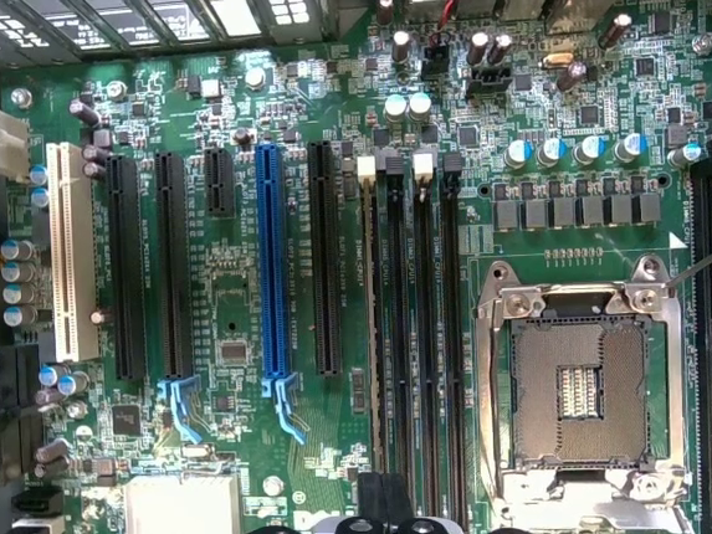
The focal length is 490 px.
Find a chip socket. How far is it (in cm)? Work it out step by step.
Pixel: (579, 369)
Edge pixels: (580, 318), (580, 467)
Apparent size = 467 - 318 = 149 px
True size ≈ 5.8 cm
Depth = focal length · true size / apparent size = 490 · 5.8 / 149 = 19.1 cm
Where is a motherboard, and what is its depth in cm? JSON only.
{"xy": [394, 247], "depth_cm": 19.0}
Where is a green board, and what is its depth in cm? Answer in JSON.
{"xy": [331, 99], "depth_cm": 19.4}
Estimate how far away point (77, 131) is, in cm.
20.3
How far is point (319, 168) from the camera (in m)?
0.19
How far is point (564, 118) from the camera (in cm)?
18.7
